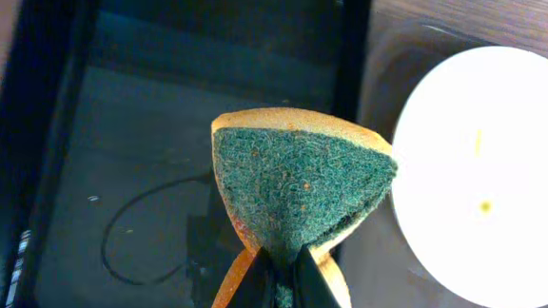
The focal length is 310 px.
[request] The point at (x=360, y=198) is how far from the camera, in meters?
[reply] about 0.088 m
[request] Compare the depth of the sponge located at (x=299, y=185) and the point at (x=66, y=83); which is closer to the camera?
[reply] the sponge located at (x=299, y=185)
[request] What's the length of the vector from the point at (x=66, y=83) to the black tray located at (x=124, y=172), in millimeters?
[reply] about 68 mm
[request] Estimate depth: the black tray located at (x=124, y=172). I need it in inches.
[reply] about 7.9 in
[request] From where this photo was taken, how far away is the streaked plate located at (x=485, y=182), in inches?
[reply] about 9.1 in
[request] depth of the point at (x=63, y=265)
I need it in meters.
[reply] about 0.191 m
